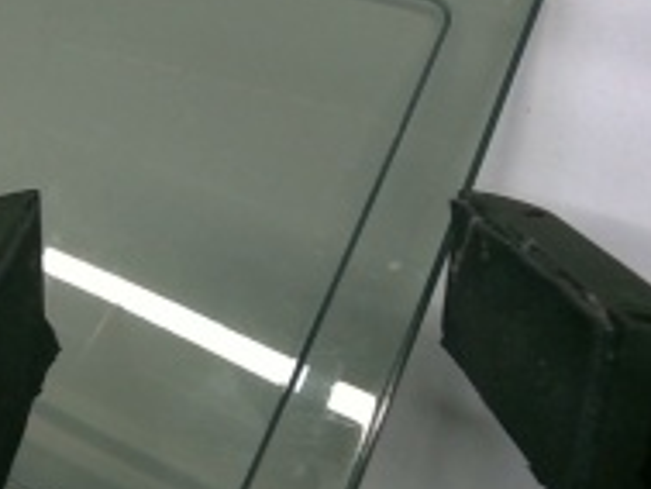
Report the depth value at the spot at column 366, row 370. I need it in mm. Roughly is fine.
129
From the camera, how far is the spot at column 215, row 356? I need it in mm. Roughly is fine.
128
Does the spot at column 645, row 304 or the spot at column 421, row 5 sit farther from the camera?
spot at column 421, row 5
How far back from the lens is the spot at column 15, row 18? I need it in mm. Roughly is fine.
149
